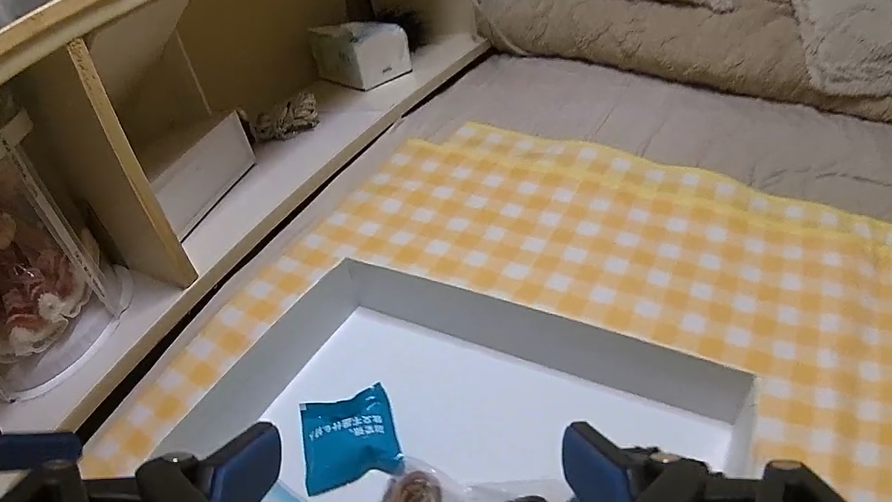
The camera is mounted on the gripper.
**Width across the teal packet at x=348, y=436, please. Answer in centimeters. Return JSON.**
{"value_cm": 6.3}

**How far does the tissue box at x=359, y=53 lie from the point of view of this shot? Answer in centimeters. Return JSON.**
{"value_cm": 73.0}

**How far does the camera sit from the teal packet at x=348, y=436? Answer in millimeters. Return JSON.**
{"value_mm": 339}

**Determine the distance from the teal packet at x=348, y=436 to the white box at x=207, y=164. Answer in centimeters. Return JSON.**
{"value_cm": 38.4}

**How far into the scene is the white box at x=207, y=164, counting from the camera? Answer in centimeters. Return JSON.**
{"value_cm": 57.2}

